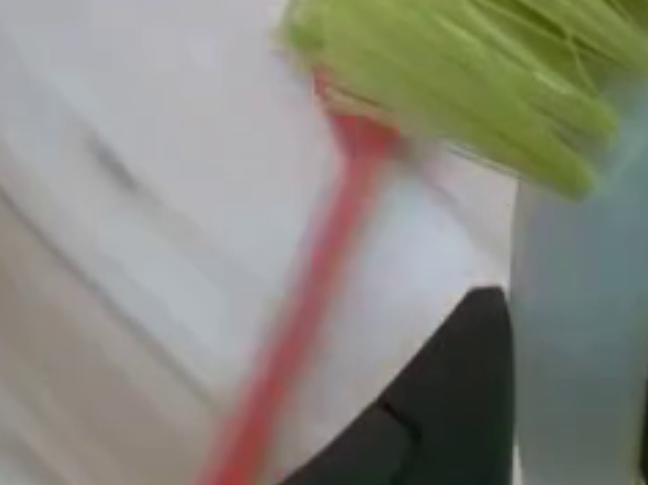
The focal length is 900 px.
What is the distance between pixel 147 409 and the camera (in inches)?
8.98

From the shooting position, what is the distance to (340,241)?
0.779 ft

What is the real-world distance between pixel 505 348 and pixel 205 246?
0.517 ft

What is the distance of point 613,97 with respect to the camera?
0.088m

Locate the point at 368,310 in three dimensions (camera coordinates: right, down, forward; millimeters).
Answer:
(12, 17, 233)

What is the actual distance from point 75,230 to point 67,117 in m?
0.031

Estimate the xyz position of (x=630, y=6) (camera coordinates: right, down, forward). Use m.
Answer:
(0.031, -0.024, 0.086)

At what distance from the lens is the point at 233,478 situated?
0.223 metres

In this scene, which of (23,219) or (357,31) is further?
(23,219)

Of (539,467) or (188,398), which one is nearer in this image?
(539,467)

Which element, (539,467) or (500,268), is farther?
(500,268)

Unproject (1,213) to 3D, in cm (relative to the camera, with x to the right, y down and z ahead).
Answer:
(-7.9, -0.8, 24.1)

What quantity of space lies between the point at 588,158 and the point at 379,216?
150 mm

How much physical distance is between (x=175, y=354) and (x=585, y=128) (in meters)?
0.160

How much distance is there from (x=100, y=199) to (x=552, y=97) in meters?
0.172

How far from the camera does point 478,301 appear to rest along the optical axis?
101mm

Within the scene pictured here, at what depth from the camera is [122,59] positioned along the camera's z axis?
25.2 cm

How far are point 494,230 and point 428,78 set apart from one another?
153 mm

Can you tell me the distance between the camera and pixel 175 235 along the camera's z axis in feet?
0.783

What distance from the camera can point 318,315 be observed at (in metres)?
0.233

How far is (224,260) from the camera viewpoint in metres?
0.237
